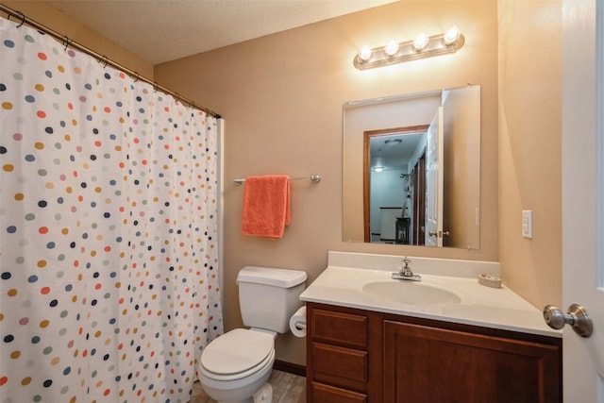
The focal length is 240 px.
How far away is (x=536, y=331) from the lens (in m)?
0.78

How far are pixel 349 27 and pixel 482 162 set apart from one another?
1.17 metres

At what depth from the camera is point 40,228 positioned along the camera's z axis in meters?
0.89

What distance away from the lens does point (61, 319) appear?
94 cm

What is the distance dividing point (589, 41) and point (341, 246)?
129 cm

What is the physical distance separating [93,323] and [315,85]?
5.86 ft

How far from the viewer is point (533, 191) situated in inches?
37.3

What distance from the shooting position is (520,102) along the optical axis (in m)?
1.05

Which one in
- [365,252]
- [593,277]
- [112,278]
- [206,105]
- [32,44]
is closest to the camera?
[593,277]

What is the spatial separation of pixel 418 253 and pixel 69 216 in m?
1.71

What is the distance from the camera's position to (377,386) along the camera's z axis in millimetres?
966

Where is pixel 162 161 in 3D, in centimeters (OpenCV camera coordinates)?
(-82, -23, 141)

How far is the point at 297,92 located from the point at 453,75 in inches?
37.3

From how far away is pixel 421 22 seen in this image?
1.40m

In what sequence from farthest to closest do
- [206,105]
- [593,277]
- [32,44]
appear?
1. [206,105]
2. [32,44]
3. [593,277]

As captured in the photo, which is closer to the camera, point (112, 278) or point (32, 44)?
point (32, 44)

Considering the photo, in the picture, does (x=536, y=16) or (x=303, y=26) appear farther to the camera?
(x=303, y=26)

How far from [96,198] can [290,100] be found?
1.27 meters

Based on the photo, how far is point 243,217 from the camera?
1.72 m

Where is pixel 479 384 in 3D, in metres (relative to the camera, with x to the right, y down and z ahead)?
(0.63, 0.65, 0.84)

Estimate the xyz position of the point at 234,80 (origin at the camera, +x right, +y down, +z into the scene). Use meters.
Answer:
(-0.53, -0.95, 1.88)

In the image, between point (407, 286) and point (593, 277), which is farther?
point (407, 286)

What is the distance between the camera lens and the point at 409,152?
145 centimetres
